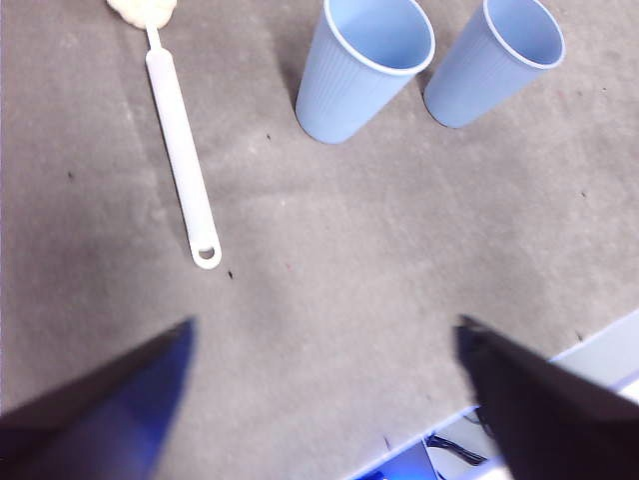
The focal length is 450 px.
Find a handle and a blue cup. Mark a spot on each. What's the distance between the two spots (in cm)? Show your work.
Handle: at (178, 137), depth ≈ 32.1 cm
Blue cup: at (495, 52), depth ≈ 35.5 cm
Offset across the image ≈ 24.8 cm
Depth offset = 35.5 - 32.1 = 3.4 cm
Distance = sqrt(offset across the image^2 + depth offset^2) = sqrt(24.8^2 + 3.4^2) = 25.0 cm
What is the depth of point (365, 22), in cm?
34.5
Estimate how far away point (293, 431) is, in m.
0.297
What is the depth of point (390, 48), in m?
0.352
